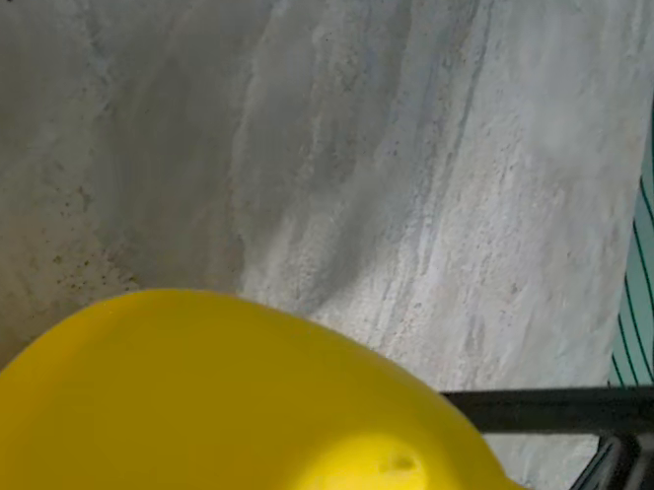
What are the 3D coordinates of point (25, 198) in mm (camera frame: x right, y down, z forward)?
(-67, -11, 142)

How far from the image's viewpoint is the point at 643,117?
474 millimetres

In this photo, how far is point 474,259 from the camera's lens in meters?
0.337

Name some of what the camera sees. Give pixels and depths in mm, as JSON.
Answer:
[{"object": "yellow piggy bank", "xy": [183, 450], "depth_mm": 88}]

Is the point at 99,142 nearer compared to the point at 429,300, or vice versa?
the point at 99,142

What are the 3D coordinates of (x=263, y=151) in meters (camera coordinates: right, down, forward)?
(-0.020, -0.025, 0.206)

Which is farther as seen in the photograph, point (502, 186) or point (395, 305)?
point (502, 186)

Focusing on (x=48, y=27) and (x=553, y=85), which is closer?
(x=48, y=27)

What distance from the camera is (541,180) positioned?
37.7 centimetres

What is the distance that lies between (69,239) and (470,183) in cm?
20.1

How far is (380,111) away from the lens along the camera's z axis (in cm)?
25.2

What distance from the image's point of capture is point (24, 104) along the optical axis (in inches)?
5.49

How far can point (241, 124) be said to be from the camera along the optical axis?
0.643ft

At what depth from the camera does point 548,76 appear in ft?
1.173

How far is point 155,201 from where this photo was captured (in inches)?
6.83

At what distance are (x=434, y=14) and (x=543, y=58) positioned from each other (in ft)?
0.315

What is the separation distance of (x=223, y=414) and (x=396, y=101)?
0.599ft

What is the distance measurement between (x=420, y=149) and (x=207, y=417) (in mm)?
200
